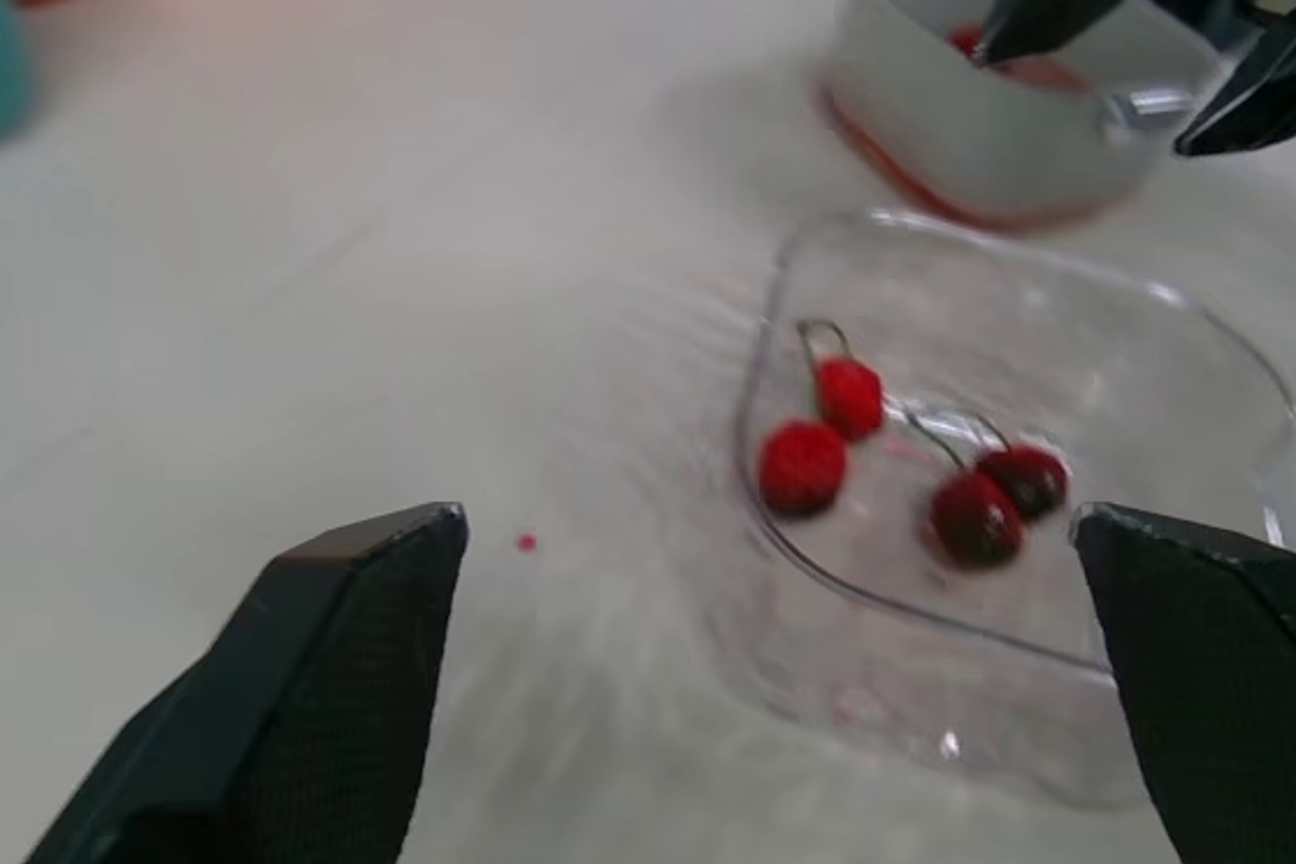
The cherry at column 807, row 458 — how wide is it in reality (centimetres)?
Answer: The cherry at column 807, row 458: about 2.8 cm.
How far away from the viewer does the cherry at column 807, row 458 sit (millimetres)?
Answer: 289 mm, roughly.
